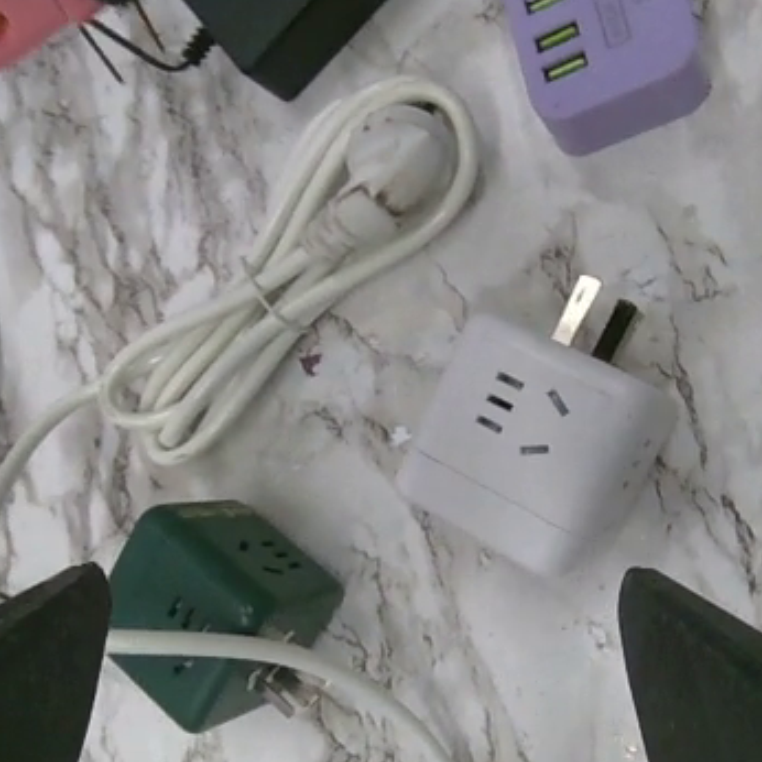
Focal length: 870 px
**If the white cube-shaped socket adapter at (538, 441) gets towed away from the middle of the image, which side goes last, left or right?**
Left

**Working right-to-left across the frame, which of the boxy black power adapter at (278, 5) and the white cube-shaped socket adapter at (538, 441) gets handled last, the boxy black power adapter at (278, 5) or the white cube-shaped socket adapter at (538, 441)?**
The boxy black power adapter

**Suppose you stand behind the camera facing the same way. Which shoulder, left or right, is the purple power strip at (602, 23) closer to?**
Right

